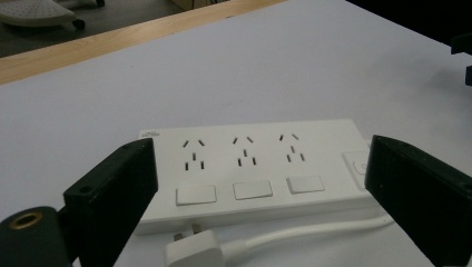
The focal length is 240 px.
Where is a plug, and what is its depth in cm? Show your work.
Pixel: (194, 251)
Edges: (167, 245), (219, 245)
Size in the image = 219 - 167 = 52 px
Physical size ≈ 3.3 cm
Distance from the camera = focal length * physical size / size in the image = 240 * 3.3 / 52 = 15.2 cm
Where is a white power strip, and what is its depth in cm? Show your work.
Pixel: (249, 172)
Edges: (246, 124), (256, 219)
Size in the image = sqrt((256 - 246)^2 + (219 - 124)^2) = 96 px
Physical size ≈ 8.7 cm
Distance from the camera = focal length * physical size / size in the image = 240 * 8.7 / 96 = 21.8 cm
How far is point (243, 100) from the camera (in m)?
0.290
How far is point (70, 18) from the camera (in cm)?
143.1
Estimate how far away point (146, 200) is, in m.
0.087
